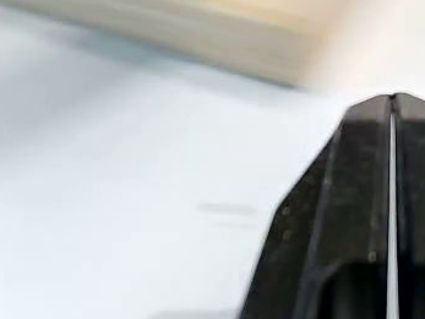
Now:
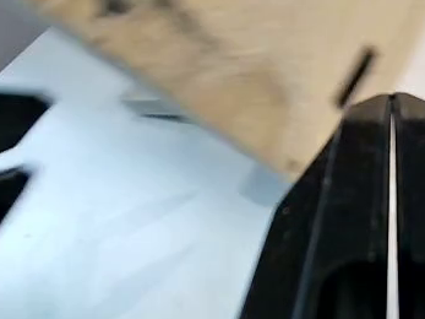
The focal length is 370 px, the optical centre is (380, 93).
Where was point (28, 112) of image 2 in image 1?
out of view
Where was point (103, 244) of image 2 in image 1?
out of view
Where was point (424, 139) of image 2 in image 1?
on the gripper
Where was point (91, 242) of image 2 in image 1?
out of view
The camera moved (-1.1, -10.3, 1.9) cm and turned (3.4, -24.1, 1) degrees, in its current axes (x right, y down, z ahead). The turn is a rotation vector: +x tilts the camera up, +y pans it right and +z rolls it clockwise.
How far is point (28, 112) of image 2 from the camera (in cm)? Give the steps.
Match in image 1: out of view, so can't triangulate
Depth ≈ 15.9 cm
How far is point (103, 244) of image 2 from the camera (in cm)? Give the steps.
Match in image 1: out of view, so can't triangulate
Depth ≈ 23.8 cm
